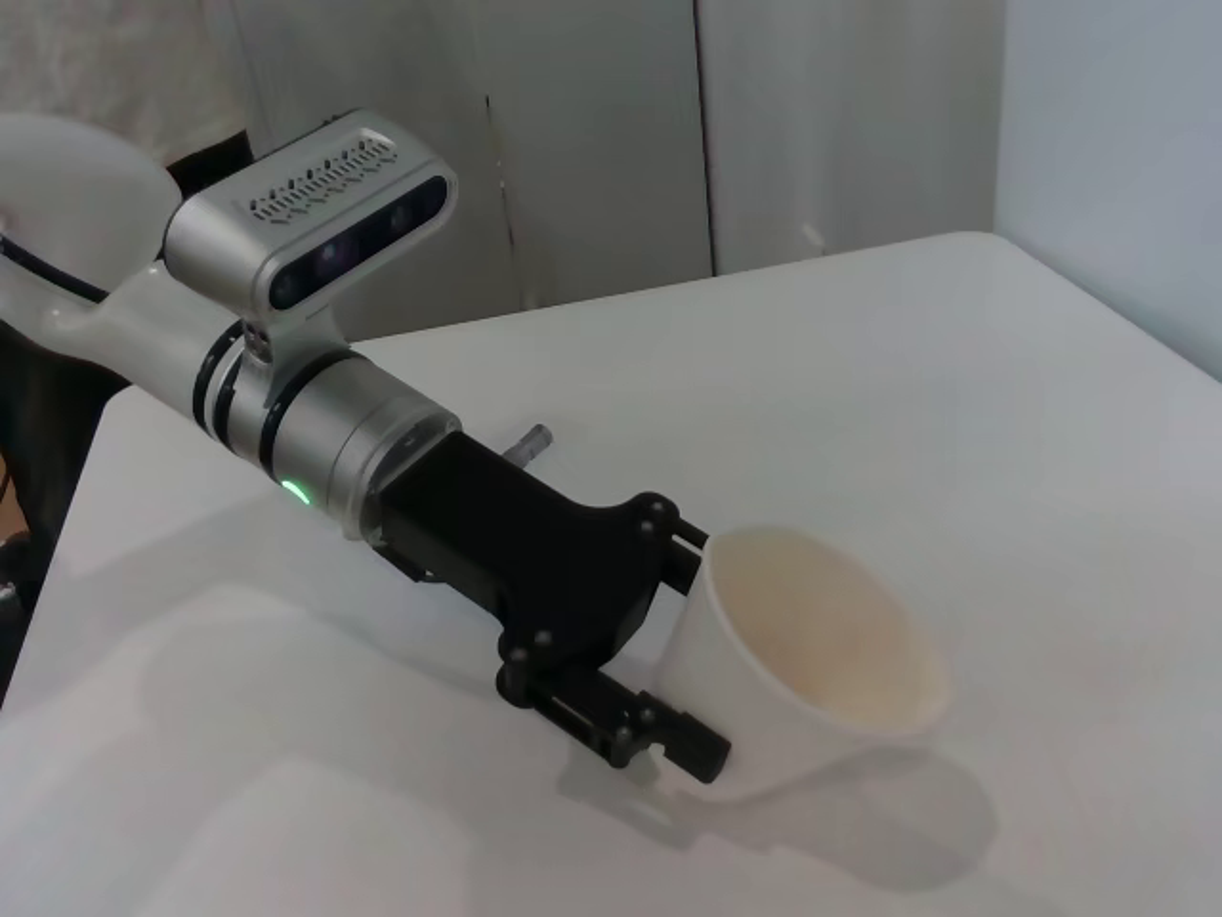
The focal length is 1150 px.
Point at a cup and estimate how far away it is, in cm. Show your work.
Pixel: (795, 658)
Edges: (658, 691), (904, 609)
Size in pixels = √((904 - 658)² + (691 - 609)²) = 259 px
Real size ≈ 8.9 cm
Distance from the camera = focal length × real size / size in pixels = 1150 × 8.9 / 259 = 39.5 cm
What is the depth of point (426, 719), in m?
0.461
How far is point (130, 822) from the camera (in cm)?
42.8
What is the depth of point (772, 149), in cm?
164.2
